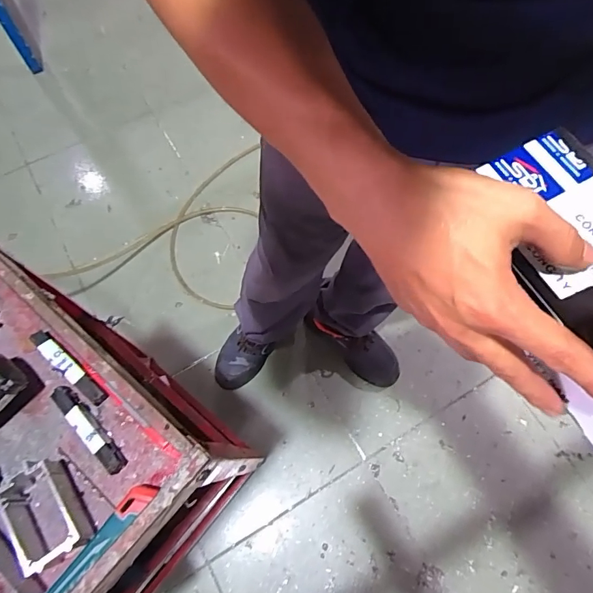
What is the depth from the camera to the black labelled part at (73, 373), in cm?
43.9
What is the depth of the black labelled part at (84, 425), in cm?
41.8
